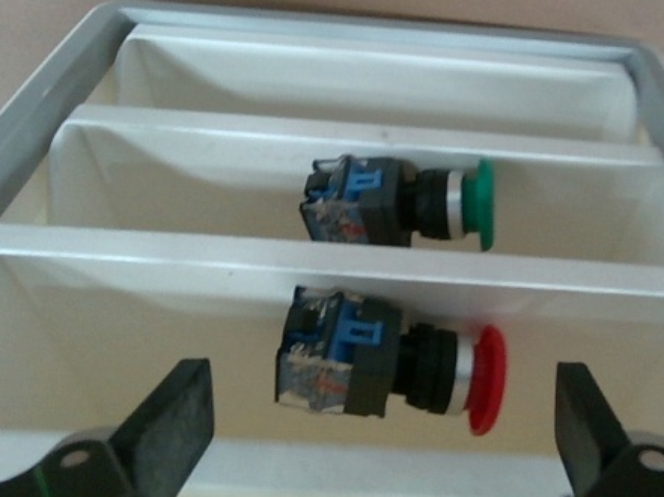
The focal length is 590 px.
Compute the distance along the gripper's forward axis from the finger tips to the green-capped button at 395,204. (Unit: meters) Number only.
0.074
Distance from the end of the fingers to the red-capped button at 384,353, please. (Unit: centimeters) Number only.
3.1
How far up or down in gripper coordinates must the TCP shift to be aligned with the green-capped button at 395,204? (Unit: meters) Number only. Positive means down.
-0.044
